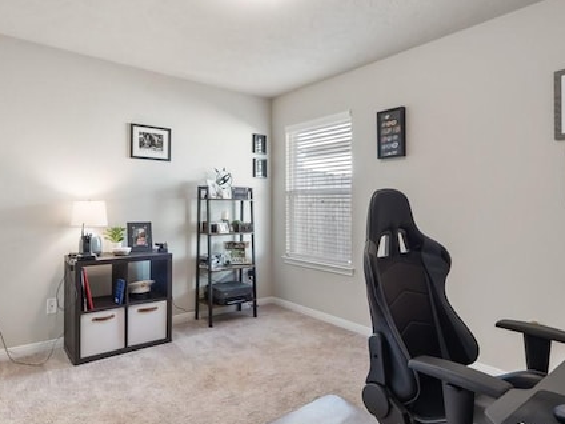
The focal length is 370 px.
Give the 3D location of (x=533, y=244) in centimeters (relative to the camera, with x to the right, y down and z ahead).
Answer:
(159, 22, 260)

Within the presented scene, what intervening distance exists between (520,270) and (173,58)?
307 centimetres

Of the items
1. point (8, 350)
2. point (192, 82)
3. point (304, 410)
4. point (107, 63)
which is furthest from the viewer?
point (192, 82)

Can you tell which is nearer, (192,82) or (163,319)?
(163,319)

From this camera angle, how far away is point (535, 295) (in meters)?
2.59

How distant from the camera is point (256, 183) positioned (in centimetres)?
435

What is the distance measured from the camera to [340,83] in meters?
3.74

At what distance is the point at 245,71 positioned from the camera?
11.7ft

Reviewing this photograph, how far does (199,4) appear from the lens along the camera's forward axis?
236 centimetres

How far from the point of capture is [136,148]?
335 centimetres

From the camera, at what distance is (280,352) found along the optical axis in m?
2.96

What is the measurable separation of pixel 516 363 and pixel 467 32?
7.64 feet

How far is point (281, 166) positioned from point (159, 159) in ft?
4.78

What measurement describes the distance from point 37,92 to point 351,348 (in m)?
3.28

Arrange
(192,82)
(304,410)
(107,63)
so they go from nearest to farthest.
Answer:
(304,410) < (107,63) < (192,82)

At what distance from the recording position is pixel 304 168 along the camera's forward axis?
4.15m

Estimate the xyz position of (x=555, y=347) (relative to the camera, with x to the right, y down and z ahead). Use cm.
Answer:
(171, 87, 256)

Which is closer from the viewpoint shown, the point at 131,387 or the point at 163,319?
the point at 131,387

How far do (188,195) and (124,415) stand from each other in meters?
2.21

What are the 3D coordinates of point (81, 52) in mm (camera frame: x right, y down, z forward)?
(-1694, -1335, 2995)

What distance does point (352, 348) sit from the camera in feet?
10.2

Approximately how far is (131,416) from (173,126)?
8.60 feet

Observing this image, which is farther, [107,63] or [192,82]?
[192,82]
